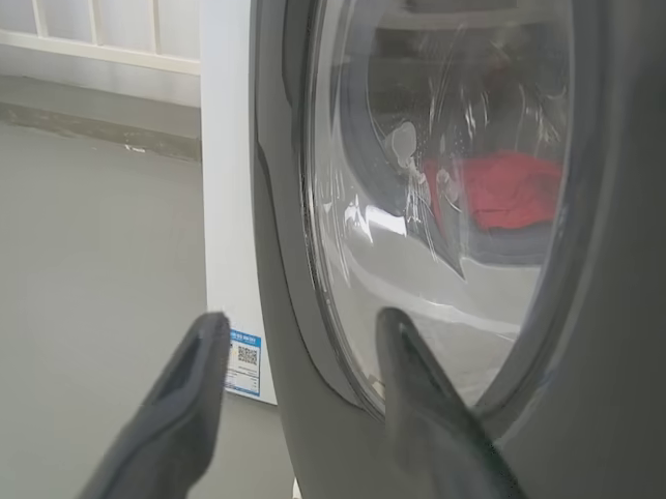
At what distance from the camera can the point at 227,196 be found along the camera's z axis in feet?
1.728

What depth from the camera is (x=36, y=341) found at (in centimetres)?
67.4

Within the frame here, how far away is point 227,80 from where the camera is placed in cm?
46.1

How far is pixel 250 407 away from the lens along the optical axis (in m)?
0.660

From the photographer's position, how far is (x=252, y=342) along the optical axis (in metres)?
0.594

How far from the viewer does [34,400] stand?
59.7cm

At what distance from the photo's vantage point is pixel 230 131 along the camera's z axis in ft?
1.594

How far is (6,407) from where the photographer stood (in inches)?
22.96
